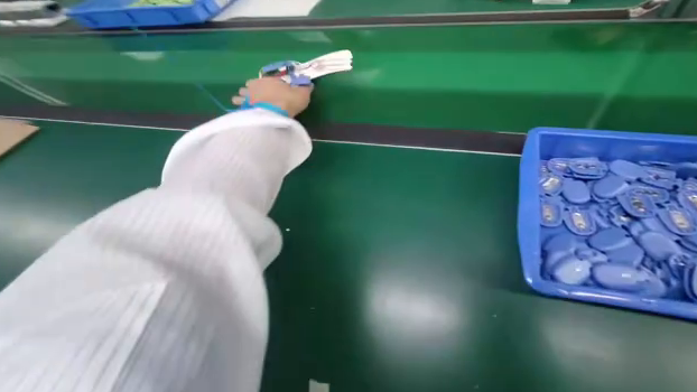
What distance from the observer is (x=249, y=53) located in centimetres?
113.5

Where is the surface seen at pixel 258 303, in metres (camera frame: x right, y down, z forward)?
(-0.048, 0.074, 0.236)

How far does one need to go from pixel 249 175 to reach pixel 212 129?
7.9 centimetres

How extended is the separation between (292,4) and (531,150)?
0.71 m

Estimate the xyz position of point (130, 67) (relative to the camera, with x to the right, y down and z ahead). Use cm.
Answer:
(-81.7, -63.0, 129.2)

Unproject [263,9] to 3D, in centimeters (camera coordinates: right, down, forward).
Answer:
(-20.2, -54.7, 69.7)

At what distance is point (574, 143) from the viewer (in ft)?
1.07

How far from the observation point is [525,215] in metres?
0.28

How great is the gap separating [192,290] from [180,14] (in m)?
0.86

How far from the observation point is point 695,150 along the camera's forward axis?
0.28 meters

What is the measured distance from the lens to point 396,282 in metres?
0.57

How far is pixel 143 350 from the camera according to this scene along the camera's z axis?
170mm

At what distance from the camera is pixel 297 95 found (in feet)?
1.41

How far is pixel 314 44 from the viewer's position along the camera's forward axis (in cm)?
106.2

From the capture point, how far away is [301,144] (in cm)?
36.9
